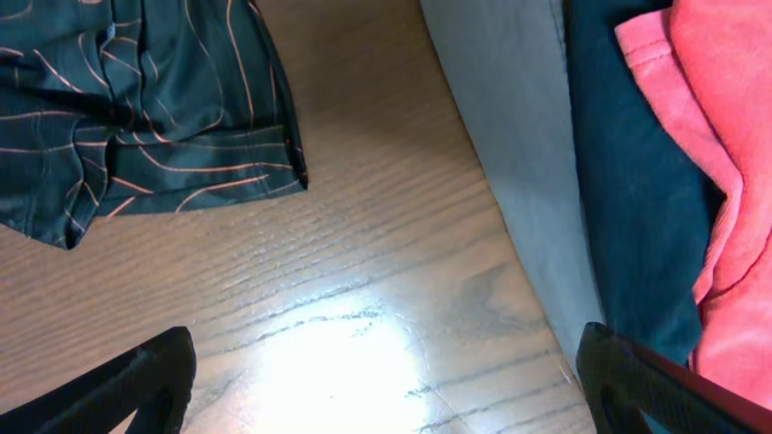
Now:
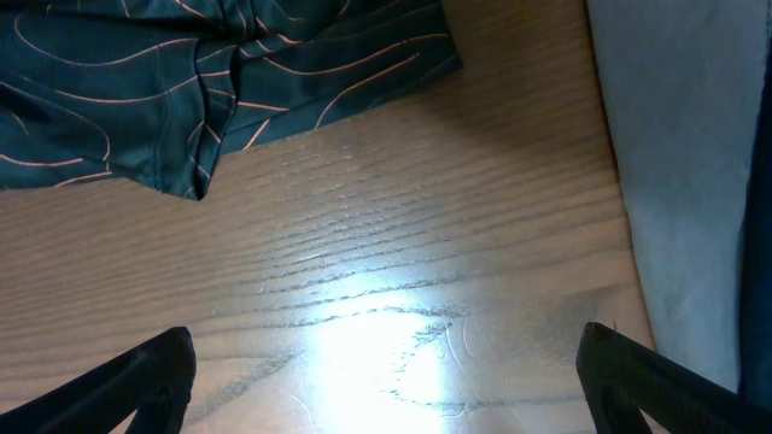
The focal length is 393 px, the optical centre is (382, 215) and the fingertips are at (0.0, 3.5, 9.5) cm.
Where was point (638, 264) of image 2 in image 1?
[514, 243]
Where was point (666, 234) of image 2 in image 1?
[525, 211]
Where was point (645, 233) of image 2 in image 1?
[512, 215]
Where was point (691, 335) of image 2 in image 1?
[560, 292]
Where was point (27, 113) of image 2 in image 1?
out of view
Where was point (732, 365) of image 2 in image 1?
[598, 312]
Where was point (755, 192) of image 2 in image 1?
[581, 169]
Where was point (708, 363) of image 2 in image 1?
[578, 314]
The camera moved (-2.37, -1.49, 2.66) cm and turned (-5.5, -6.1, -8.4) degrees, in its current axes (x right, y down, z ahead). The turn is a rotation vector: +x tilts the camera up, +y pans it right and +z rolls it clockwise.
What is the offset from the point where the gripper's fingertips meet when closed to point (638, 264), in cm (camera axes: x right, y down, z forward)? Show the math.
Match in image 1: (514, 243)
Lens distortion: small
Without the rotation = (514, 243) rotated by (5.5, 6.1, 8.4) degrees = (559, 229)
Disparity in x = 559 - 638 = -79 px
Pixels from centre = 559 - 382 = 177 px
Depth = (focal length · move right - pixels from centre · move ahead) / disparity = (393 · (-2.37) - 177 · 2.66) / (-79) = (-931.41 - 470.82) / (-79) = -1402.23 / (-79) = 17.7 cm
Right of the camera ≈ 11.7 cm
Down from the camera ≈ 2.3 cm
From the fingertips = (right, down, depth) - fingertips = (11.7, 2.3, 17.7) - (0.0, 3.5, 9.5) = (11.7, -1.2, 8.2) cm
Would the fingertips close on that exact spot? no
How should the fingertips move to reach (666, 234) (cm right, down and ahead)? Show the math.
Match in image 1: (525, 211)
Lens distortion: small
Without the rotation = (525, 211) rotated by (5.5, 6.1, 8.4) degrees = (577, 197)
Disparity in x = 577 - 666 = -89 px
Pixels from centre = 577 - 382 = 195 px
Depth = (focal length · move right - pixels from centre · move ahead) / disparity = (393 · (-2.37) - 195 · 2.66) / (-89) = (-931.41 - 518.7) / (-89) = -1450.11 / (-89) = 16.3 cm
Right of the camera = (x - centre x) · depth / focal length = (666 - 382) · 16.3 / 393 = 11.8 cm
Down from the camera = (y - centre y) · depth / focal length = (234 - 215) · 16.3 / 393 = 0.8 cm
From the fingertips = (right, down, depth) - fingertips = (11.8, 0.8, 16.3) - (0.0, 3.5, 9.5) = (11.8, -2.7, 6.8) cm
Would the fingertips close on that exact spot? no
